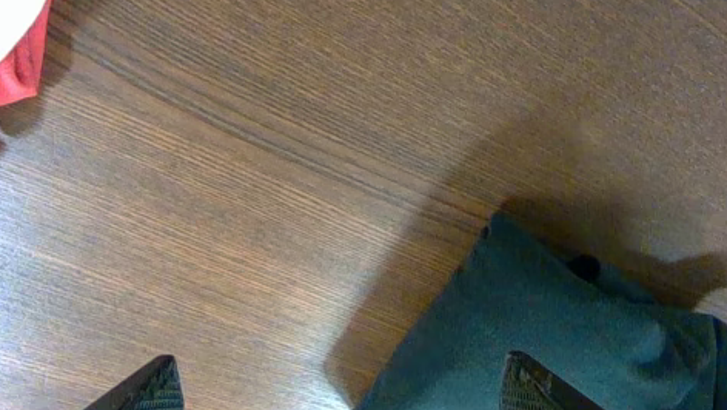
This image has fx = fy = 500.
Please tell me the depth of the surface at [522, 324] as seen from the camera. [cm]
approximately 26.9 cm
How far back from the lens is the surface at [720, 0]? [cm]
approximately 27.0 cm
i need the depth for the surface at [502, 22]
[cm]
approximately 25.9 cm
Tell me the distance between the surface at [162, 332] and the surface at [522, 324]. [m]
approximately 0.207 m
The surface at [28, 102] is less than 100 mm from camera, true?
no
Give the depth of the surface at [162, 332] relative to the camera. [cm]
approximately 29.4 cm
